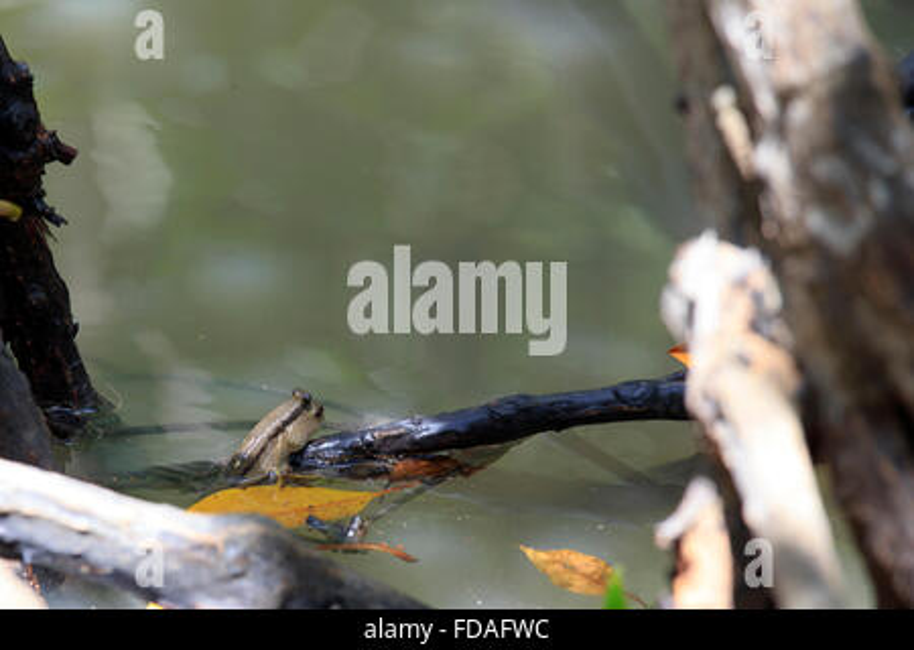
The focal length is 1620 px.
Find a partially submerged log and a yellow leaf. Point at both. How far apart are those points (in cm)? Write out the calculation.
Partially submerged log: pixel (494, 423), depth ≈ 74.9 cm
Yellow leaf: pixel (287, 502), depth ≈ 71.8 cm
Difference across the image ≈ 9.9 cm
Depth difference = 74.9 - 71.8 = 3.1 cm
Total distance = √(difference across the image² + depth difference²) = √(9.9² + 3.1²) = 10.4 cm
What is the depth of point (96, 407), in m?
0.805
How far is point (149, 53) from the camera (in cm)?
94.0
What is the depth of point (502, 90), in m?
0.938
